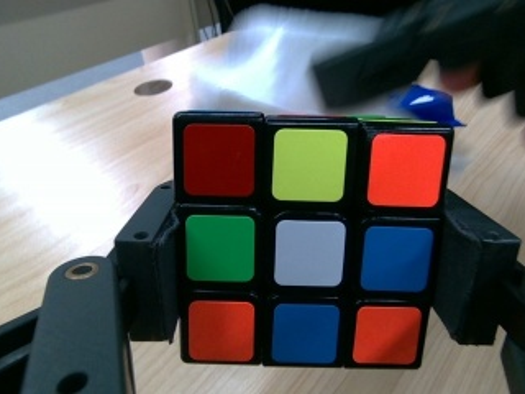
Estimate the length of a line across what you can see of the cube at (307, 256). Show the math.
Physical size: about 6.0 cm
Edges: (303, 365), (313, 117)
Size in pixels = sqrt((313 - 303)^2 + (365 - 117)^2) = 248 px
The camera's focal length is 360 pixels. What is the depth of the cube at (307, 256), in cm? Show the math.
Depth = focal length * physical size / size in pixels = 360 * 6.0 / 248 = 8.7 cm
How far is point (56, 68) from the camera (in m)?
1.424
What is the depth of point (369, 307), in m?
0.083
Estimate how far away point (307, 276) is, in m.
0.083
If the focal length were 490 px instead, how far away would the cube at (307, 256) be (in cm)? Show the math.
Depth = focal length * physical size / size in pixels = 490 * 6.0 / 248 = 11.9 cm
